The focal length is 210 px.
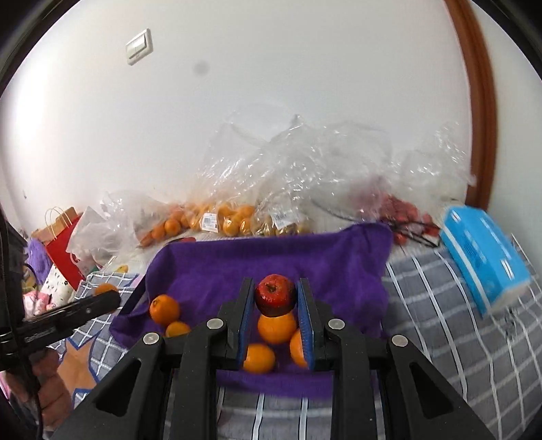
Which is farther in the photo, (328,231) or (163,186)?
(163,186)

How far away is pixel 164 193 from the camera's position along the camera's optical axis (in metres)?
0.532

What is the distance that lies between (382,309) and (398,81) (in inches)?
16.76

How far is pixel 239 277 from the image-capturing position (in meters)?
0.303

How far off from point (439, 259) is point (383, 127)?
0.284 meters

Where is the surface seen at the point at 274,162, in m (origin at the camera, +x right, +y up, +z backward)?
(0.006, 0.109, -0.385)

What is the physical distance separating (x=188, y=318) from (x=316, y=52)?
20.00 inches

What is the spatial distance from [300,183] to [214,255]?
0.183 m

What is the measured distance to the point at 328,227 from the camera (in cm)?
34.5

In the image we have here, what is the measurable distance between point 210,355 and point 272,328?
0.476ft

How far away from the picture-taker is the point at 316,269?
275mm

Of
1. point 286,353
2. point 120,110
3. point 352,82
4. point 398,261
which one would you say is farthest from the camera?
point 120,110

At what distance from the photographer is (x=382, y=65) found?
0.965 feet

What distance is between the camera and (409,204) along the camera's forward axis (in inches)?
12.59

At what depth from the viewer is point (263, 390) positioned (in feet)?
0.478

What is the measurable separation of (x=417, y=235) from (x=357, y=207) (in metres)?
0.111

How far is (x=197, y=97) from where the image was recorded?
393mm

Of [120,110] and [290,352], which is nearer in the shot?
[290,352]

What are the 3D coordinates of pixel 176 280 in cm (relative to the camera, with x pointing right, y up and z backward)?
(-15.9, -10.1, -32.0)

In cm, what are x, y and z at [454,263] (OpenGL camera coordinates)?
(25.3, -5.6, -20.3)

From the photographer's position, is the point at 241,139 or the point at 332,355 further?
the point at 241,139

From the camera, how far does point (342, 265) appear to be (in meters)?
0.252

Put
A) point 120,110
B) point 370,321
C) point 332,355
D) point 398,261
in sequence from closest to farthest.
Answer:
point 332,355 → point 370,321 → point 398,261 → point 120,110
